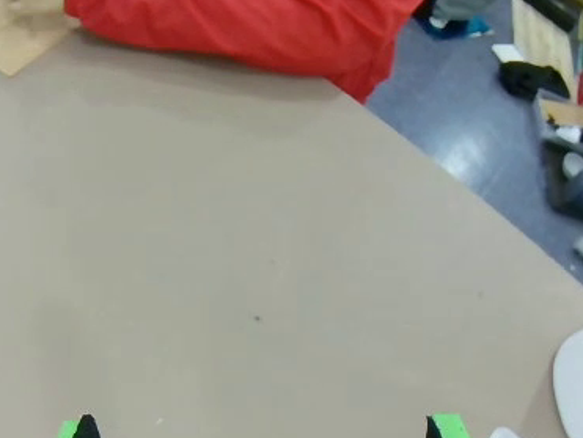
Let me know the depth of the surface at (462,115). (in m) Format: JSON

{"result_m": 1.891}

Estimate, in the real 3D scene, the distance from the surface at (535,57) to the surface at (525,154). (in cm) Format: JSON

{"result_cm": 56.6}

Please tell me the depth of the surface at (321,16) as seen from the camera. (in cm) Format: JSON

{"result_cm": 52.5}

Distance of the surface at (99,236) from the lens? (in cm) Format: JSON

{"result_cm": 45.5}

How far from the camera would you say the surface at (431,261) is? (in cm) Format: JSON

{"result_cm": 51.3}

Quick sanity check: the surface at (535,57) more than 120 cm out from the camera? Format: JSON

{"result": true}

